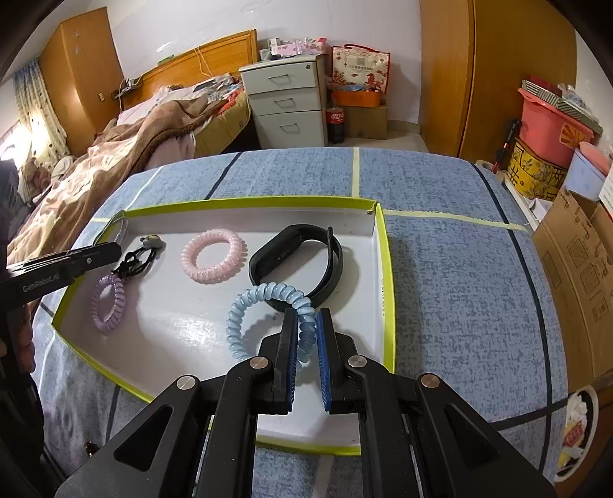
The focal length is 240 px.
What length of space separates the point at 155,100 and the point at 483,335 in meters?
2.020

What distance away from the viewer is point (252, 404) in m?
0.062

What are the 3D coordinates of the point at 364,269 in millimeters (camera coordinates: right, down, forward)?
(40, 8, 158)

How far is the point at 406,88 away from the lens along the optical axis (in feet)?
3.780

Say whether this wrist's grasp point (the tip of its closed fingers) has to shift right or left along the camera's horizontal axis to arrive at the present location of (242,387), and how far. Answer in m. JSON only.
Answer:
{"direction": "left", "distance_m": 0.021}

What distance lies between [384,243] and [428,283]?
0.046 m

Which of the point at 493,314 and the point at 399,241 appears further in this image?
the point at 399,241

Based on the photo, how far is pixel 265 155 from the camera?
275mm

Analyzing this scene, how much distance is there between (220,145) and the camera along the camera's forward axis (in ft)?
3.119

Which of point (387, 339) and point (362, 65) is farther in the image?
point (362, 65)

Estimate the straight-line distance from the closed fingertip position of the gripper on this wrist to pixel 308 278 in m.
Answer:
0.037

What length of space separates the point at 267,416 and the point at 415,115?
177.5cm

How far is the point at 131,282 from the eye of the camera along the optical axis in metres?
0.176

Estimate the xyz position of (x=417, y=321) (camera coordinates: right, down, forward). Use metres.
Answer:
(0.069, 0.039, 0.129)

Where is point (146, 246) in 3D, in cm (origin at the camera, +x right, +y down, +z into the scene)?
(-15.4, -1.1, 19.2)

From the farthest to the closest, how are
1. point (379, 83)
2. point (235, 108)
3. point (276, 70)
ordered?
point (379, 83) → point (235, 108) → point (276, 70)

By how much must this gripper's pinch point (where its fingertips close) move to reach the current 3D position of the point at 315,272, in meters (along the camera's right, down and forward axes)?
(0.006, -0.026, 0.032)

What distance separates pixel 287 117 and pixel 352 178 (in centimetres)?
111.6

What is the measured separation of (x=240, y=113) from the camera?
1.020 meters

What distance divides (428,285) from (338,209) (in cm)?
8.3

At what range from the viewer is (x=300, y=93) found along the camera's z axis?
3.201ft

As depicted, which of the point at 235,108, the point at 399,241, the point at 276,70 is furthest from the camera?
the point at 235,108

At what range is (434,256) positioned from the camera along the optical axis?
15.6 centimetres

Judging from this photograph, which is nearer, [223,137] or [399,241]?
[399,241]

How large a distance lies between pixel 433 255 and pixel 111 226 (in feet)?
1.046

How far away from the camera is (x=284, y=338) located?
0.307 feet

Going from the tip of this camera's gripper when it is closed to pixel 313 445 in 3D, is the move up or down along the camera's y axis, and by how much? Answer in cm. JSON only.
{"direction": "down", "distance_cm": 4.1}
